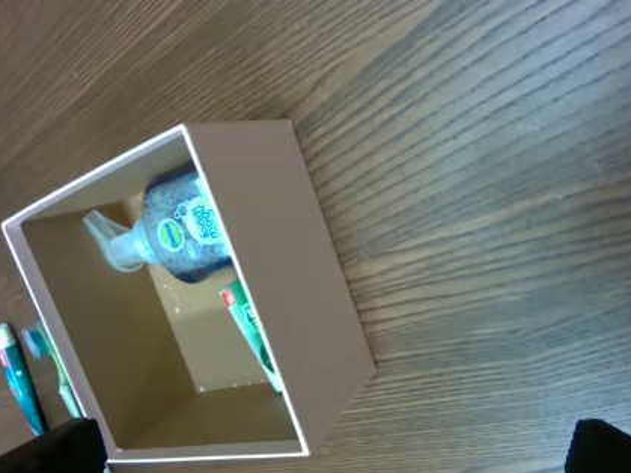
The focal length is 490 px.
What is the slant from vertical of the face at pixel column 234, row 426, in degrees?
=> 2 deg.
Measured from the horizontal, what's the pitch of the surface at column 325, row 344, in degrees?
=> 89 deg.
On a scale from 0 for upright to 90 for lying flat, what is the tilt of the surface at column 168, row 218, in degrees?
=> 85 deg.
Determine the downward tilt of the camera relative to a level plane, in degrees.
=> 59 deg.
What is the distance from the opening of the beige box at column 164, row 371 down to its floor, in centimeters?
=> 10 cm.
